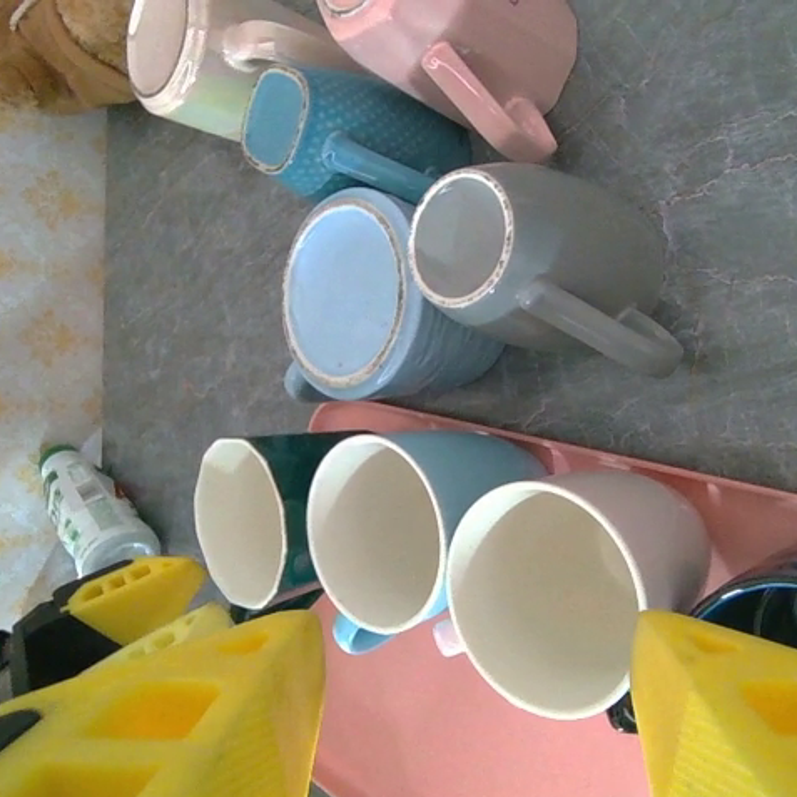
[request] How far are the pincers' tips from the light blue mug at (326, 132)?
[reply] approx 276 mm
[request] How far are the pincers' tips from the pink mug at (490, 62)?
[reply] approx 274 mm
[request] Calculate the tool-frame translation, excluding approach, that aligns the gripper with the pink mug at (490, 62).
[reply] right by 6 mm, up by 79 mm
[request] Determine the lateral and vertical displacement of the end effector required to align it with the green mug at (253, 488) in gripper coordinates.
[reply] left by 111 mm, down by 109 mm
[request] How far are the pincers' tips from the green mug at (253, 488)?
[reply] approx 254 mm
